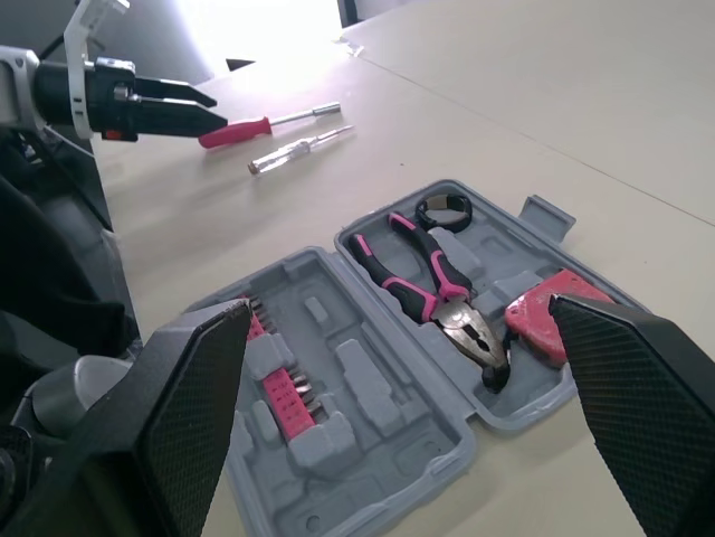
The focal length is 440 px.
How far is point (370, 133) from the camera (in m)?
0.503
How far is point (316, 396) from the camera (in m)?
0.265
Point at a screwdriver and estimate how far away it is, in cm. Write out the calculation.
Position in the image: (241, 131)
Edges: (200, 143), (339, 103)
Apparent span = sqrt((339 - 200)^2 + (143 - 103)^2) = 145 px
Physical span: about 17.5 cm
Depth = focal length * physical span / apparent span = 440 * 17.5 / 145 = 53.1 cm
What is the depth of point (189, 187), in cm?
49.0
